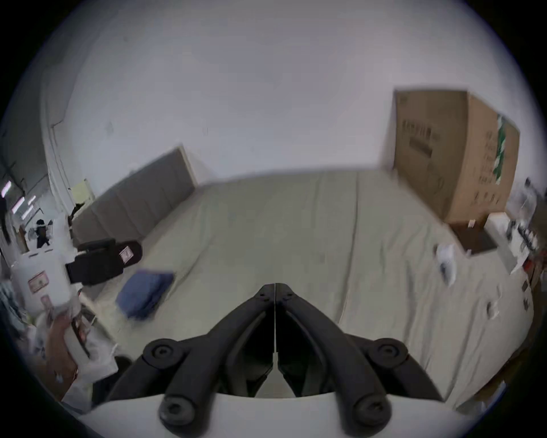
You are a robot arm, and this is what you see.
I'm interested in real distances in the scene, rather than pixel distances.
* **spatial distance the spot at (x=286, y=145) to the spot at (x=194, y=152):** 72.4 cm
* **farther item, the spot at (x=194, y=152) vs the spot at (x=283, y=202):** the spot at (x=194, y=152)
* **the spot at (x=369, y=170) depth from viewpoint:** 82.5 cm
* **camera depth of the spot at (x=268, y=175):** 104.3 cm
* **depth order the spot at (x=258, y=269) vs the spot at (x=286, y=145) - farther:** the spot at (x=286, y=145)
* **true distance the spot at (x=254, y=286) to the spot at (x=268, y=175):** 79.1 cm
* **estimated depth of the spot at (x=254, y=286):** 40.6 cm
